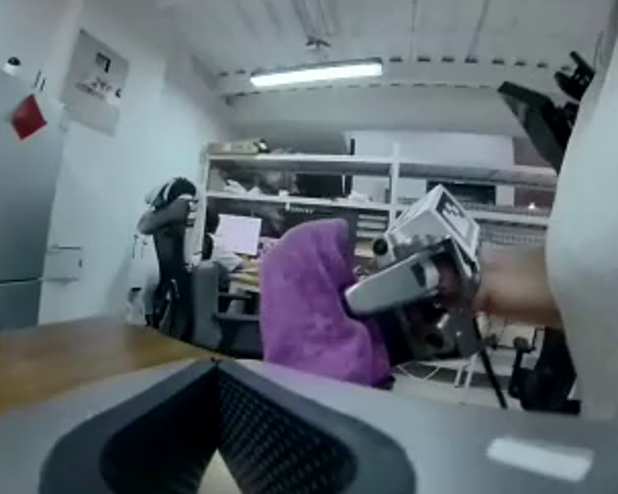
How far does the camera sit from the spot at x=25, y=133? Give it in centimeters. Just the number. 89
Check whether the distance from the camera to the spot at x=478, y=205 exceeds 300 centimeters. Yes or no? yes
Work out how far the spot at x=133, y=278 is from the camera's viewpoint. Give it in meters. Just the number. 2.38
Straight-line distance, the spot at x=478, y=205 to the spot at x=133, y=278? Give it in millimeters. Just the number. 4242
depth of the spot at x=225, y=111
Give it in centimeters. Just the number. 402
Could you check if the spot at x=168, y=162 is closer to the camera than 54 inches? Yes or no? no
